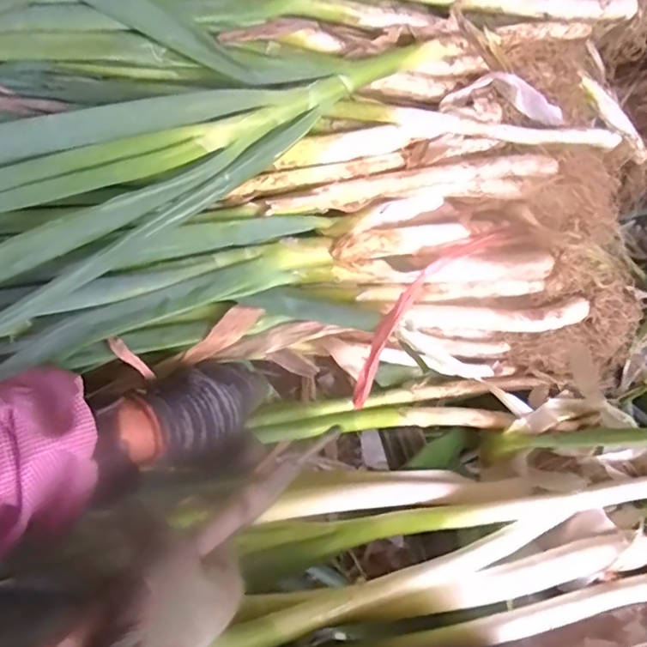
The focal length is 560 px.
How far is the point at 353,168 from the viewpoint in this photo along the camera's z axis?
49.5 cm

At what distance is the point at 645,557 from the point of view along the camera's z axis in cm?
46.3

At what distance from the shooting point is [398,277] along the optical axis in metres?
0.54

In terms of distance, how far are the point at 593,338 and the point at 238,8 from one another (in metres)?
0.44

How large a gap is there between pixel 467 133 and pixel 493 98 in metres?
0.06

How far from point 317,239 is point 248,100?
0.13 metres

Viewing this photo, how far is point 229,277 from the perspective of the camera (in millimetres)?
470

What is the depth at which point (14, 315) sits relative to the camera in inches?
15.41

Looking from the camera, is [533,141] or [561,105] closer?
[533,141]

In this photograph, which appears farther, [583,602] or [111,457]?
[583,602]

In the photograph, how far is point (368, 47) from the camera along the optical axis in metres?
0.50

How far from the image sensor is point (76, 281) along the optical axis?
41.1cm

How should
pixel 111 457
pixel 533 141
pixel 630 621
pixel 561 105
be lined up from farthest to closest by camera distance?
pixel 561 105, pixel 533 141, pixel 630 621, pixel 111 457

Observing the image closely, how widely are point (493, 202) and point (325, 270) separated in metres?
0.18

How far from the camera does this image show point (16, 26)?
15.00 inches

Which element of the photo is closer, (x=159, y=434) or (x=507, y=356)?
(x=159, y=434)

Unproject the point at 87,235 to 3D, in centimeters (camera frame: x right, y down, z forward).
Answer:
(-17.3, -6.5, 41.5)

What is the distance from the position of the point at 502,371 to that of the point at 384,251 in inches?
7.00

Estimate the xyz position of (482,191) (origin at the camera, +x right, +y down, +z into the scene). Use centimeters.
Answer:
(14.8, -12.2, 52.2)

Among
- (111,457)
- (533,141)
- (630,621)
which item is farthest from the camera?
(533,141)

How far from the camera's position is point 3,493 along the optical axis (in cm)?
34.1

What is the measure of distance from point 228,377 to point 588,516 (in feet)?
1.08

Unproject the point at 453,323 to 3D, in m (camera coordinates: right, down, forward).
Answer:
(0.124, 0.000, 0.539)
